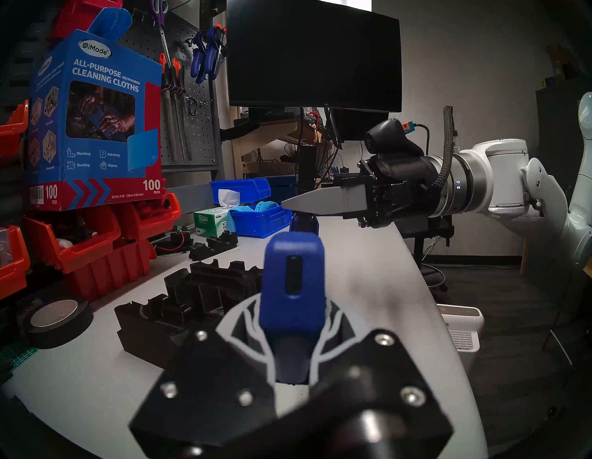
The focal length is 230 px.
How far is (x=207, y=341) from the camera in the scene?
74 millimetres

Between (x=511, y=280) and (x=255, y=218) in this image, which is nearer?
(x=255, y=218)

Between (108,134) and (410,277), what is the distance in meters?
0.505

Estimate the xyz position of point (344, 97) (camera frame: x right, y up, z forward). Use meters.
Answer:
(0.164, 0.438, 0.723)

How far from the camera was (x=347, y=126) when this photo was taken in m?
2.140

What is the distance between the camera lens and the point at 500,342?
1.179 m

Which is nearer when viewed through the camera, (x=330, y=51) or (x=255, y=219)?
(x=255, y=219)

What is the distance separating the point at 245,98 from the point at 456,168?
0.614 m

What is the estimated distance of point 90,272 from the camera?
1.040 ft

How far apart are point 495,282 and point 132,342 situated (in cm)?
270.2

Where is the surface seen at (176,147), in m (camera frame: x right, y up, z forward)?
(-0.348, 0.238, 0.626)

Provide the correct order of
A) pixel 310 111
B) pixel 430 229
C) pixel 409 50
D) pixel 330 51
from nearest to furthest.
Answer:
pixel 330 51 < pixel 310 111 < pixel 430 229 < pixel 409 50

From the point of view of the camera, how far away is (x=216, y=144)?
0.848 metres

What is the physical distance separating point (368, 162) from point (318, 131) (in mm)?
1469

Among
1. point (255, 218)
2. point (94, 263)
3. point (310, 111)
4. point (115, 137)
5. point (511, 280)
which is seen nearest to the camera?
point (115, 137)

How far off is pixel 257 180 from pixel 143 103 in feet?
1.486

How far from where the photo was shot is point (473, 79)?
1938 mm

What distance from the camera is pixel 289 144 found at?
2.005 meters

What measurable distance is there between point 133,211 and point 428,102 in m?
2.716

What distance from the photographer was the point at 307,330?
0.087m

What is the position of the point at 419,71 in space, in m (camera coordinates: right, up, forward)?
(1.263, 1.616, 2.061)

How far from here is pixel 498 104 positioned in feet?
6.329

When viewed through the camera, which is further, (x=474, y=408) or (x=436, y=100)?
(x=436, y=100)
